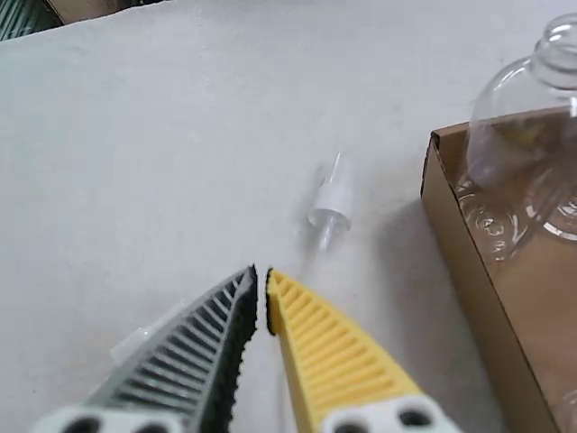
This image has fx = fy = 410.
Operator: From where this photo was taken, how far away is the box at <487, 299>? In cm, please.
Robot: 15.8 centimetres.
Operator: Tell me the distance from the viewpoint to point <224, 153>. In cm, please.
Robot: 26.8 centimetres.
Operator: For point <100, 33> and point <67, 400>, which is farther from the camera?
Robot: Point <100, 33>.
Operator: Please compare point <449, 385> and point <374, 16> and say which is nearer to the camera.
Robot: Point <449, 385>.
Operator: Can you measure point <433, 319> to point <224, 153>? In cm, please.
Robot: 16.1 centimetres.
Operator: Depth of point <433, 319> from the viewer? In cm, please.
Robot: 19.3 centimetres.
